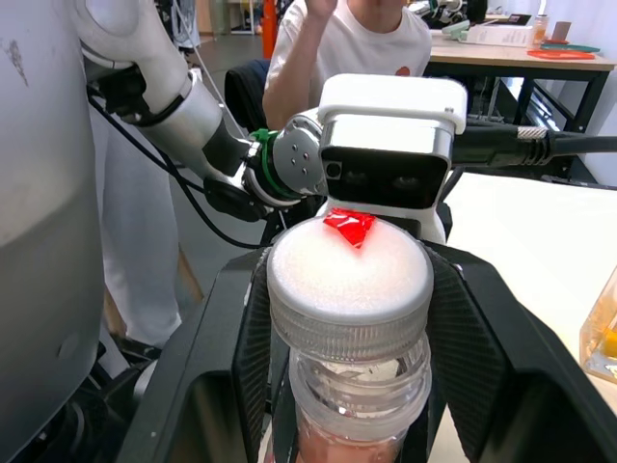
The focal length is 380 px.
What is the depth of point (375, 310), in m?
0.072
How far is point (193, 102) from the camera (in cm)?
30.6
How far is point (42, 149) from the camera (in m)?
0.225
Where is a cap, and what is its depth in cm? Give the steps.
Location: (348, 303)
Opposite edges: (269, 289), (432, 289)
Span in pixels = 432 − 269 = 163 px
Real span ≈ 3.4 cm
Distance from the camera = focal length × real span ÷ span in pixels = 380 × 3.4 ÷ 163 = 7.9 cm
